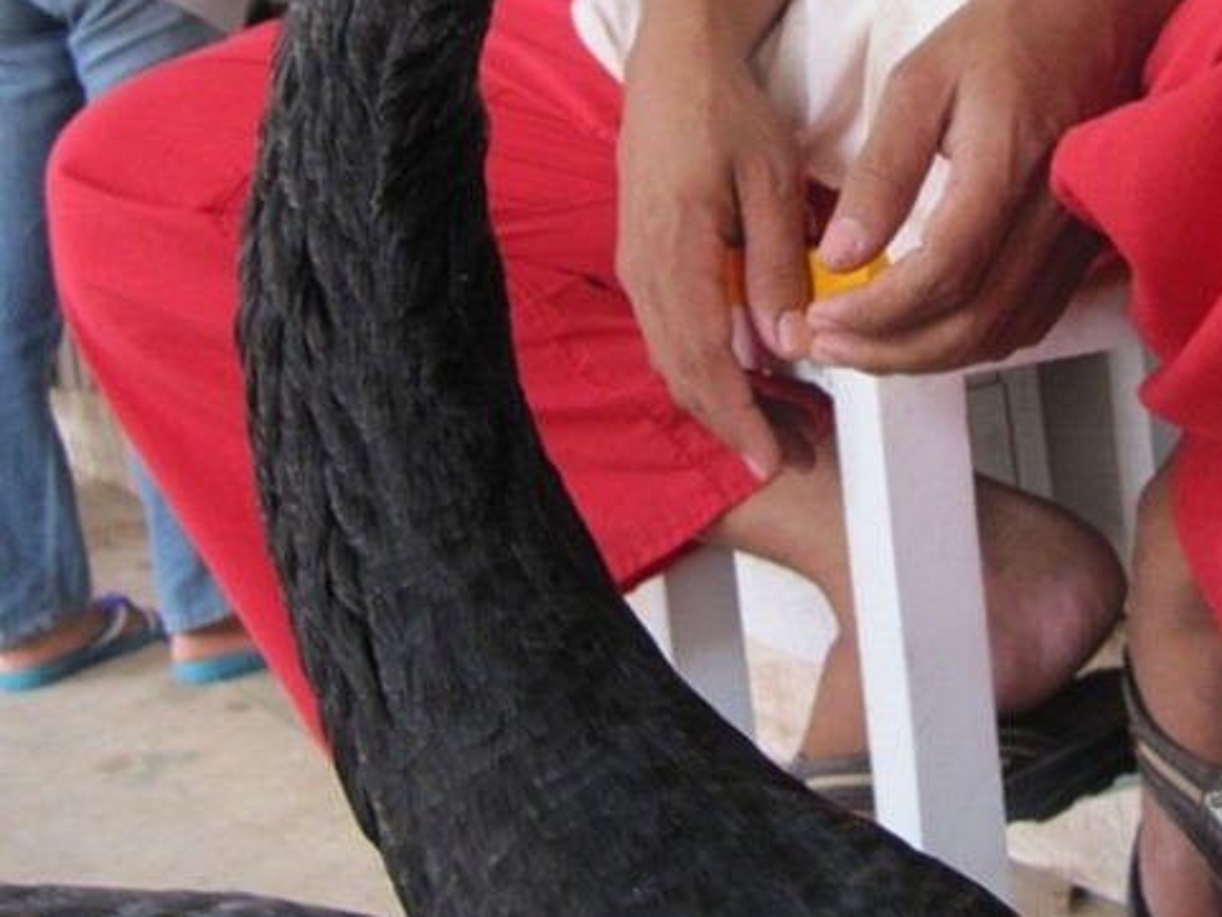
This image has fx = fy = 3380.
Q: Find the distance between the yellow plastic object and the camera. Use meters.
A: 1.38 metres
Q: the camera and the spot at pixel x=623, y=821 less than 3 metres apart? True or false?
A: True
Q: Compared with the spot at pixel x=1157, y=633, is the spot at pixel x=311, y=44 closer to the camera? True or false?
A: True
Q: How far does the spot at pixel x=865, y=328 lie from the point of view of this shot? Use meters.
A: 1.26 metres
